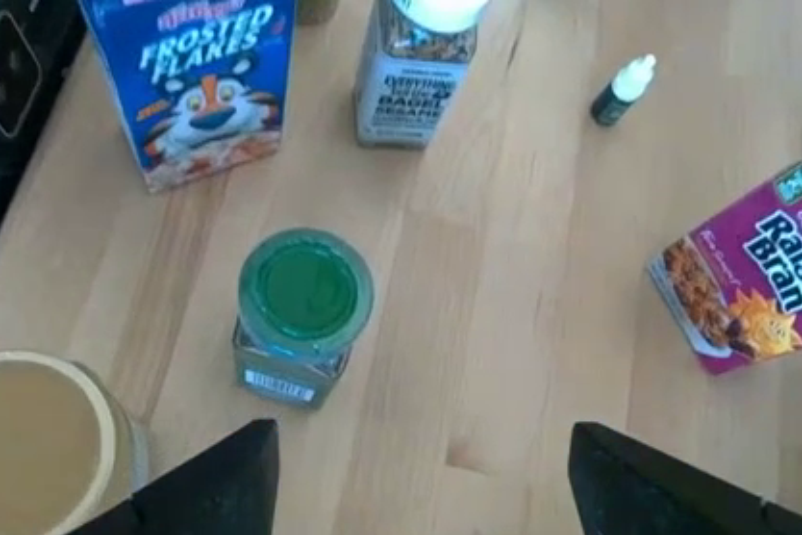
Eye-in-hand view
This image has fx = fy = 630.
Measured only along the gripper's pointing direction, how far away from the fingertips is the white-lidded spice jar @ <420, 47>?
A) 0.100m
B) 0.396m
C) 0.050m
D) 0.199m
D) 0.199m
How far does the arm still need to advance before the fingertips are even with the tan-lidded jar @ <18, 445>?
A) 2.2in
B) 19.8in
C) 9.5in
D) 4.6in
A) 2.2in
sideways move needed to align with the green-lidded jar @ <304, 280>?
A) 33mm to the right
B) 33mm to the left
B) 33mm to the left
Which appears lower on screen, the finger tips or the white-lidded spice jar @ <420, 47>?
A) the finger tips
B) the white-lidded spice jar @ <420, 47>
A) the finger tips
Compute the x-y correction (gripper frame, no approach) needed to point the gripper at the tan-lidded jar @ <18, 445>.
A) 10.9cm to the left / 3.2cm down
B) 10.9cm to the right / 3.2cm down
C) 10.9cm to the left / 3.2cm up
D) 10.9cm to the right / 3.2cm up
A) 10.9cm to the left / 3.2cm down
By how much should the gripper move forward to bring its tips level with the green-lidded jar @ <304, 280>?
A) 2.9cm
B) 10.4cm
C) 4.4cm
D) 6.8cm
B) 10.4cm
